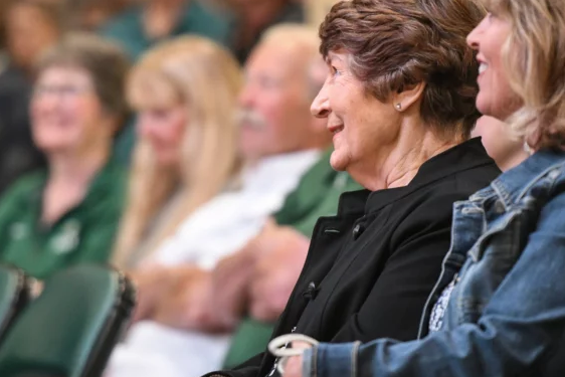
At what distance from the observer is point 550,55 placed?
12.7 ft

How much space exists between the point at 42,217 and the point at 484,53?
492 centimetres

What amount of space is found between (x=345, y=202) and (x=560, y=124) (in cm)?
56

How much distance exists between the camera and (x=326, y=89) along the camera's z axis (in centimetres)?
414

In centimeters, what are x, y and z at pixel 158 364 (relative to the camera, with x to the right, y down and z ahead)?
(-32, 46, 683)

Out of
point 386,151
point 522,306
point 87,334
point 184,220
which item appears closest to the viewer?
point 522,306

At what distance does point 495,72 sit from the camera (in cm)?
391

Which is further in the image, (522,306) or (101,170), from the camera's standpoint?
(101,170)

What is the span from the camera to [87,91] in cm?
910

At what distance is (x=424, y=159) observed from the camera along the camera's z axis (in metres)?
4.05

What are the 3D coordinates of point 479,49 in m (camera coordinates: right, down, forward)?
(0.30, -0.21, 3.97)

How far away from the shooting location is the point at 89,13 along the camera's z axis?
15.0m

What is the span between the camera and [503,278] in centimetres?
355

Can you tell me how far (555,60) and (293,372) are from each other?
715 mm

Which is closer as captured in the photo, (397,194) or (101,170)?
(397,194)

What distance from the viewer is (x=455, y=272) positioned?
12.2 ft

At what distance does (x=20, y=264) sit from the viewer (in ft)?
28.1

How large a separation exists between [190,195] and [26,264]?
656 mm

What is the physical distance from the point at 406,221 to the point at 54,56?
5508mm

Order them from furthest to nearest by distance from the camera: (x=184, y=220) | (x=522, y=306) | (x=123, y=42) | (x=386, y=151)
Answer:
1. (x=123, y=42)
2. (x=184, y=220)
3. (x=386, y=151)
4. (x=522, y=306)

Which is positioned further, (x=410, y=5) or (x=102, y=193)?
(x=102, y=193)

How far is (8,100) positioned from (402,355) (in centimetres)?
823

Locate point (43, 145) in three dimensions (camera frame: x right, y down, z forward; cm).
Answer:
(-83, -15, 902)
